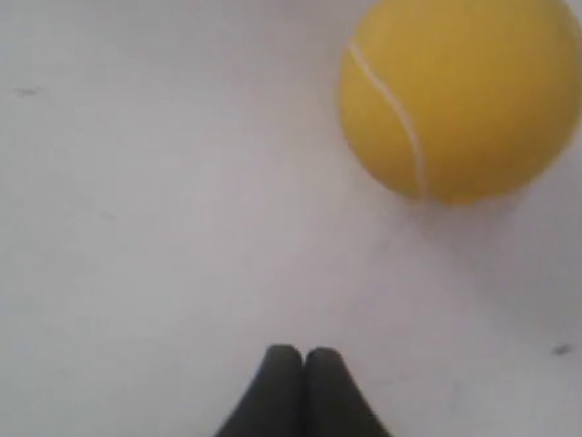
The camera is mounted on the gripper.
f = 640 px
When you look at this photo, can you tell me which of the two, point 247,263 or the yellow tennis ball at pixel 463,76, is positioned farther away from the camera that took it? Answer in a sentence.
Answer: Of point 247,263 and the yellow tennis ball at pixel 463,76, the more remote from the camera is point 247,263.
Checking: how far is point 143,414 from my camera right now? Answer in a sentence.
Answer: The distance from the camera to point 143,414 is 172 millimeters.
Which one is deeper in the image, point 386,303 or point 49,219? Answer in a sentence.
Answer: Measured from the camera, the farther of point 49,219 and point 386,303 is point 386,303.
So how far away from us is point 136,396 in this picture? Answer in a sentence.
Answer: The estimated depth of point 136,396 from the camera is 171 millimeters.
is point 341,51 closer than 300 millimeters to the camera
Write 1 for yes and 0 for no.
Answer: 1
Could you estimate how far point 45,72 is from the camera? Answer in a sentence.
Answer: The distance from the camera to point 45,72 is 158 millimeters.
